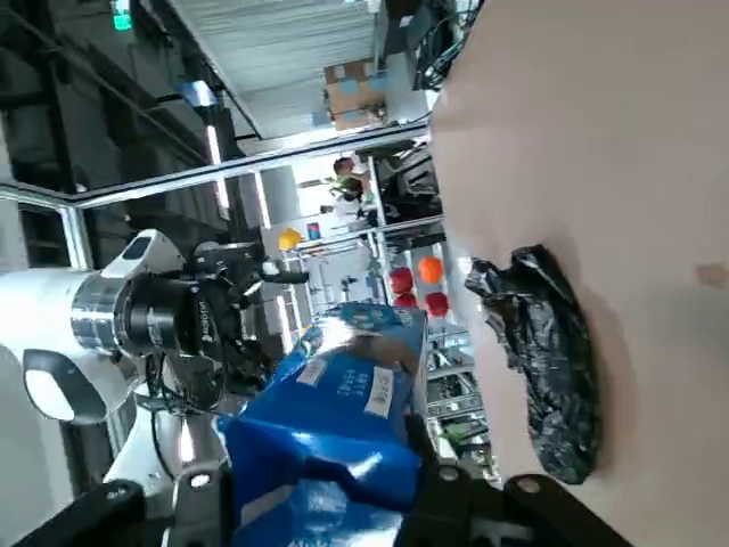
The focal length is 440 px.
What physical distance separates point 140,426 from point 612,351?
58.6 centimetres

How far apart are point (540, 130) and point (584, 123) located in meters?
0.119

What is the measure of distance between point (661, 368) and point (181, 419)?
0.532m

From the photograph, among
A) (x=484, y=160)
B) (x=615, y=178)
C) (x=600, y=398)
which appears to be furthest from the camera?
(x=484, y=160)

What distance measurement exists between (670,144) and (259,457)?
17.89 inches

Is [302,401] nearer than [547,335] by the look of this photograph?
Yes

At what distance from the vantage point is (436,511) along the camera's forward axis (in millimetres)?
90

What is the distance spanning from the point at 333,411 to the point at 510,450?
1176 millimetres

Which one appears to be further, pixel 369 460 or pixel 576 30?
pixel 576 30

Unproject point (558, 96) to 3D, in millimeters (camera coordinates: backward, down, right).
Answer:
(-580, -237, 255)

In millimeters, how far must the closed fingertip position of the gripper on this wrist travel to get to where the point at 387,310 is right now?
100

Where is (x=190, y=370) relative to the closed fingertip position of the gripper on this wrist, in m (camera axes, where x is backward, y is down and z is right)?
(-0.315, 0.048, -0.179)

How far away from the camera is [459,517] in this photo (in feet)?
0.285

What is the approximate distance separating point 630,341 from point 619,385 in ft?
0.262

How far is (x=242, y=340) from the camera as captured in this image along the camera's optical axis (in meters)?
0.423

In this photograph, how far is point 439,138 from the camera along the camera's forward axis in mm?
1245

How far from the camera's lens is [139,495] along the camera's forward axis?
0.104 meters

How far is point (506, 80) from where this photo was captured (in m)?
0.732

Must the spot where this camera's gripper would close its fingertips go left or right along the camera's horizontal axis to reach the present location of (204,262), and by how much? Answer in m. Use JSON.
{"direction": "left", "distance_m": 0.152}

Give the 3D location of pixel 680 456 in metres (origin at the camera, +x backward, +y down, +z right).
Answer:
(-0.478, 0.198, 0.344)

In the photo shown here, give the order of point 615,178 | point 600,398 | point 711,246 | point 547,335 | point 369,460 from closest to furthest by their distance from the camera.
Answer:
point 369,460
point 711,246
point 615,178
point 600,398
point 547,335

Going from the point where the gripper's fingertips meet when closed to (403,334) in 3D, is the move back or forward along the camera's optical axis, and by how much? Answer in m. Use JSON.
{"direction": "forward", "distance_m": 0.058}

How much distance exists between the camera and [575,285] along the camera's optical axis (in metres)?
0.631

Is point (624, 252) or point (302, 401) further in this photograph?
point (624, 252)

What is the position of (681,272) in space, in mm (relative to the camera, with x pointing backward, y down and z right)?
(-421, -2, 304)

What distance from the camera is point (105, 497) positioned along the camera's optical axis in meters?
0.099

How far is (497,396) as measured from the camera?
1.191 m
